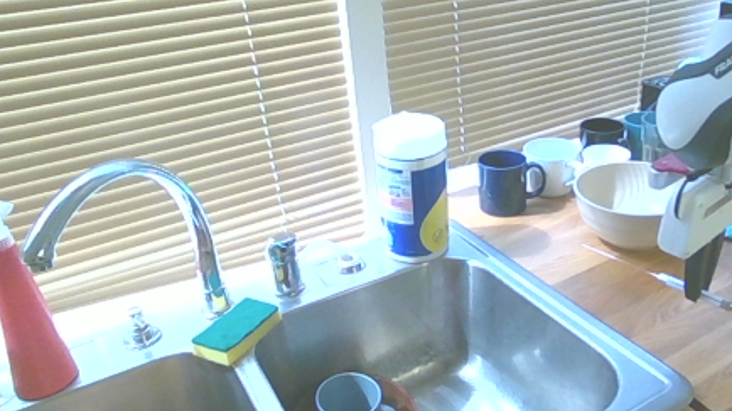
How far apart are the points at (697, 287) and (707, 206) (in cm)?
12.8
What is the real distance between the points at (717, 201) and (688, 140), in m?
0.188
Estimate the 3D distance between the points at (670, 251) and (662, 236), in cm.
1.8
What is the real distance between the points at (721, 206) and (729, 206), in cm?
2.5
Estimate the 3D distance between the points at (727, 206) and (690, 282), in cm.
10.8
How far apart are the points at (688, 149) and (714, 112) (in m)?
0.045
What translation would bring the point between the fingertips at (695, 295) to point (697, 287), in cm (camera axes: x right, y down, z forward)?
-0.7, -1.5, -2.2
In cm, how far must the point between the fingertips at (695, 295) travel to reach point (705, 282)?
2.9
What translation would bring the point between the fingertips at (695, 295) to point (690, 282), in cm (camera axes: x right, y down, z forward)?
-1.3, -2.0, -1.8
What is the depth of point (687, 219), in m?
0.705
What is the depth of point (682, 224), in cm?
70.8
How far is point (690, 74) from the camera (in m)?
0.600
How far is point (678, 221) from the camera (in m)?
0.710
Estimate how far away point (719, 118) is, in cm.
56.9
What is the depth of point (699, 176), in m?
0.722
